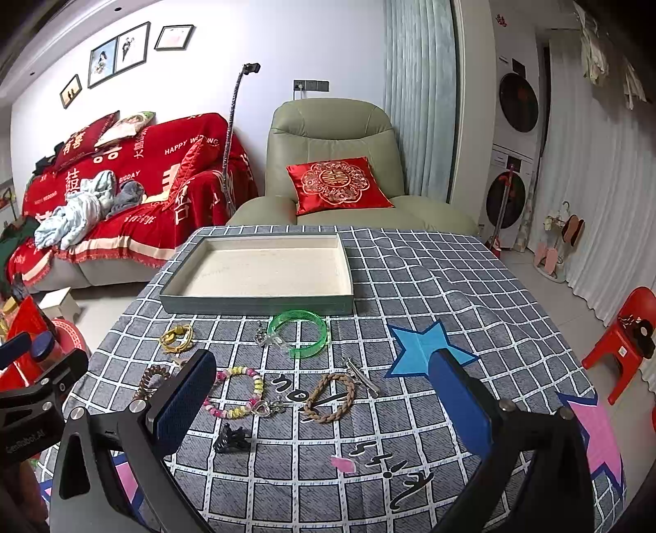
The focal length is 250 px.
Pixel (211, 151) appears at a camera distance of 110.1 centimeters.
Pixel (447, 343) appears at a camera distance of 30.0 centimeters.
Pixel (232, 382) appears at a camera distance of 25.2 centimeters.
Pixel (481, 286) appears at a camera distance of 40.9 centimeters.
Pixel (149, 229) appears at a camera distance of 95.1 centimeters.
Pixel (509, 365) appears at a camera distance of 25.5 centimeters.
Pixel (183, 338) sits 30.2 centimeters from the camera.
